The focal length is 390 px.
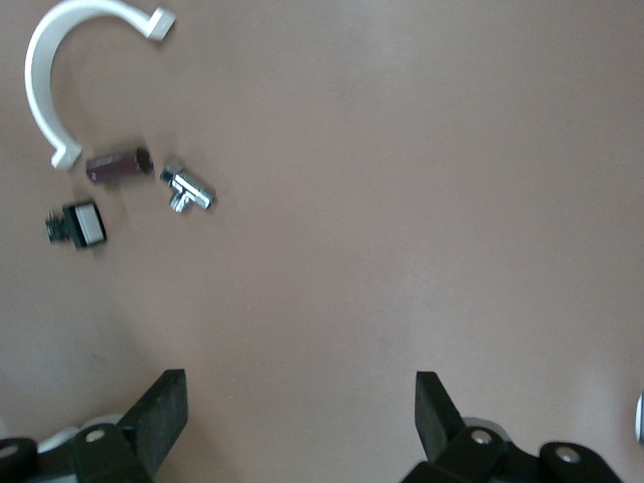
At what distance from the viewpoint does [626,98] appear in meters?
0.36

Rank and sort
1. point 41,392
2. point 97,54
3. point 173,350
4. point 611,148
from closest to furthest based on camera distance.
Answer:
1. point 611,148
2. point 97,54
3. point 173,350
4. point 41,392

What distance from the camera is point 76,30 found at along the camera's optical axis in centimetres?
40.0

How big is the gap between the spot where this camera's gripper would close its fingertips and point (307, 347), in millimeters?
303

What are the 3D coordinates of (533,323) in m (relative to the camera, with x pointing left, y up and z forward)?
(-0.230, -0.086, 0.427)

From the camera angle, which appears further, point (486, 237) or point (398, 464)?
point (398, 464)

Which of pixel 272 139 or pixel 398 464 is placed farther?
pixel 398 464

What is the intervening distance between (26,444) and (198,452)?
0.48m

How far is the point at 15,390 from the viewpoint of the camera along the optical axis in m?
0.52

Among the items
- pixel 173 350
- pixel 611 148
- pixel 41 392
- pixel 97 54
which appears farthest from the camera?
pixel 41 392

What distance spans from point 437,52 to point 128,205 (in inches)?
14.38

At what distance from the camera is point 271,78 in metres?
0.39

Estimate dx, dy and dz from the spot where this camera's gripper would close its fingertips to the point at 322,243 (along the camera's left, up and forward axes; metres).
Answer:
(-0.007, 0.065, 0.264)

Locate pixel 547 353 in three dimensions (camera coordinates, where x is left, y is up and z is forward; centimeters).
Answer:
(-25.0, -12.1, 43.4)

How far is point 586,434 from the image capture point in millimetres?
454

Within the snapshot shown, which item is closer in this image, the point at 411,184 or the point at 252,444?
the point at 411,184

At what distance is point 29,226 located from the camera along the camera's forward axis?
0.46 m

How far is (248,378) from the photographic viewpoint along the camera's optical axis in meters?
0.48

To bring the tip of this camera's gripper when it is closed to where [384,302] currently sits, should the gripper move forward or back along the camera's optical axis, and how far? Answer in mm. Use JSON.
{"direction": "forward", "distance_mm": 274}

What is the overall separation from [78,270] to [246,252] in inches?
8.29

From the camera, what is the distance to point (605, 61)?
0.36m

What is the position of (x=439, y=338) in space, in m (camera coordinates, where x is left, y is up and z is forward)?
(-0.130, -0.105, 0.442)

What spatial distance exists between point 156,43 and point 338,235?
0.27m

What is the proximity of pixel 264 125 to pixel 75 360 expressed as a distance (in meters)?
0.39

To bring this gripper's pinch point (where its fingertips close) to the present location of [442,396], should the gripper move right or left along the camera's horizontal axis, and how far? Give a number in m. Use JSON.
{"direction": "right", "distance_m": 0.049}

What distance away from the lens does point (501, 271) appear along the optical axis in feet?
1.37

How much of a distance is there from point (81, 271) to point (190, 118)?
0.23 m
